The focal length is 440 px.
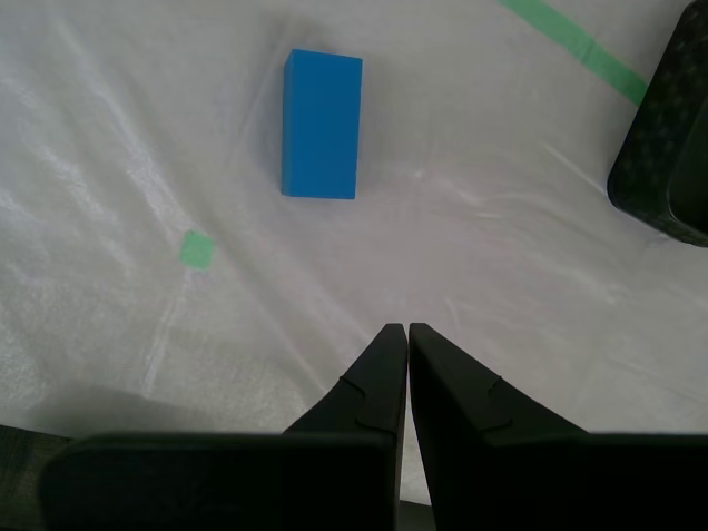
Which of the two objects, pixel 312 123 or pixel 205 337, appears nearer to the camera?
pixel 312 123

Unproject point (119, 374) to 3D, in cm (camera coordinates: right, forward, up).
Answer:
(-14.8, 27.7, -6.9)

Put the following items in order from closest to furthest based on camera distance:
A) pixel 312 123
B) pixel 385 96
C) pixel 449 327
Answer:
pixel 312 123 → pixel 385 96 → pixel 449 327

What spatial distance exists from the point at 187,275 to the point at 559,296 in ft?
0.932

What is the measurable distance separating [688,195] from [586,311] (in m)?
0.124

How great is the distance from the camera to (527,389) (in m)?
0.366

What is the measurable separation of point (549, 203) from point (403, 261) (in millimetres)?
125

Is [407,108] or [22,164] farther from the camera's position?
[407,108]

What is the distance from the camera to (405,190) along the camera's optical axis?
30.4cm

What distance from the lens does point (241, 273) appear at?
28.6 centimetres

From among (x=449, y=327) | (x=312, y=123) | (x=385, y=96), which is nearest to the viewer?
(x=312, y=123)

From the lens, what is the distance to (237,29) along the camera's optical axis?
25.9 centimetres

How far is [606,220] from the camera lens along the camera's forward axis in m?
0.350

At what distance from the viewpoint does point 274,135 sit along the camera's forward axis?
275 millimetres

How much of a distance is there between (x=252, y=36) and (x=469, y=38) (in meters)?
0.143

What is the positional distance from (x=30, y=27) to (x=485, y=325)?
1.122 ft

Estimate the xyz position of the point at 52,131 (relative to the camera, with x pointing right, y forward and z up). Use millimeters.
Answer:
(-167, 245, 74)

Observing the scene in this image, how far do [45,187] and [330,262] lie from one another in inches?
6.74

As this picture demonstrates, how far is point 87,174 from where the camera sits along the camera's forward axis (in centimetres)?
25.3

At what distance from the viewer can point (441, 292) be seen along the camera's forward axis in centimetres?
32.7

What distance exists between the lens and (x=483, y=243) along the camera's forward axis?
0.327 meters

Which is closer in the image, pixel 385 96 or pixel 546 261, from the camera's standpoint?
pixel 385 96

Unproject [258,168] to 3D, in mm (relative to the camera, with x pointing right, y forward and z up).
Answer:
(-60, 277, 61)
